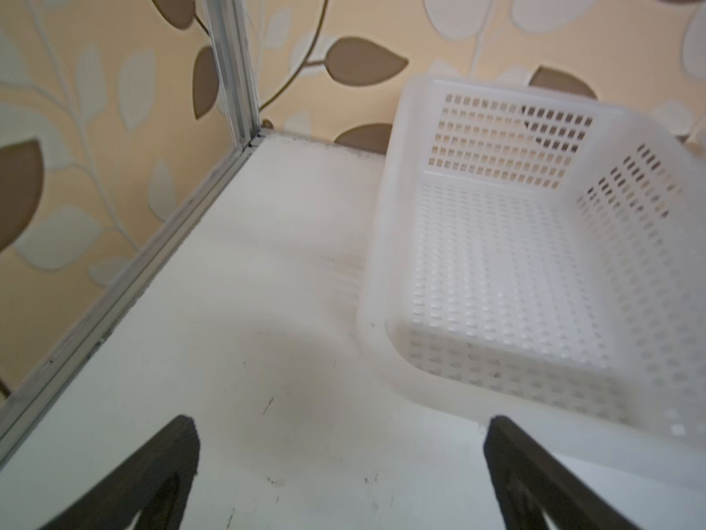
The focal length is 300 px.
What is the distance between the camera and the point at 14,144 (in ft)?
0.677

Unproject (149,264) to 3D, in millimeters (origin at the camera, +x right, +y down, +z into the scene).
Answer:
(-235, 0, 332)

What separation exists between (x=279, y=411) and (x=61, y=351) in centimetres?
22.8

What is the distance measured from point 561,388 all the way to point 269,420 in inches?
8.89

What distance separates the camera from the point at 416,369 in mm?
135

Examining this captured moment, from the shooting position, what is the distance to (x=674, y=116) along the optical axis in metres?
0.355

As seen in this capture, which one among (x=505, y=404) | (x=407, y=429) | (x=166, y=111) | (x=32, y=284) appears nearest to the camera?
(x=505, y=404)

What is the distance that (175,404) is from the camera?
0.210 meters

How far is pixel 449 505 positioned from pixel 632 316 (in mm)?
220

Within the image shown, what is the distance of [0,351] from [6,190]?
121mm

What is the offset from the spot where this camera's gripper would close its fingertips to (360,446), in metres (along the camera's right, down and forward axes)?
(0.009, 0.067, 0.112)

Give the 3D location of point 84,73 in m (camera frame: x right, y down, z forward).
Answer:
(-0.227, -0.152, 0.241)

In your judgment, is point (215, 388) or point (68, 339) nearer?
point (215, 388)

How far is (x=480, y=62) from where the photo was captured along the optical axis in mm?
359

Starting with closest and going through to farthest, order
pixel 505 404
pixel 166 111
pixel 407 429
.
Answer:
1. pixel 505 404
2. pixel 407 429
3. pixel 166 111

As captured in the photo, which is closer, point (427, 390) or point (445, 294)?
point (427, 390)

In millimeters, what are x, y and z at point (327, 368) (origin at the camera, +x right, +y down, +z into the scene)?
(-21, 77, 236)

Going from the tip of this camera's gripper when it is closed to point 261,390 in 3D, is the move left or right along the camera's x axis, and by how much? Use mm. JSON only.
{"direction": "left", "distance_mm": 66}

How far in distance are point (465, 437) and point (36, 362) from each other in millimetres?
369

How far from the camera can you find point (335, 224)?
332 mm

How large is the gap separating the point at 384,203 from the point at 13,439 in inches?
12.05

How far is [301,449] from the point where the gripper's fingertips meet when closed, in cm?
13.1

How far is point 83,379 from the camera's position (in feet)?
0.701

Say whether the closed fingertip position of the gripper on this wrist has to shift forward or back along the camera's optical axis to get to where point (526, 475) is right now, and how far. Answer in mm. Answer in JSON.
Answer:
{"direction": "back", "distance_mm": 18}

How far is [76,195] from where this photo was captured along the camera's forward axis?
0.842 feet

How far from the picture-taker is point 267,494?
186 millimetres

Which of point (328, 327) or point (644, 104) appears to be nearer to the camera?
point (328, 327)
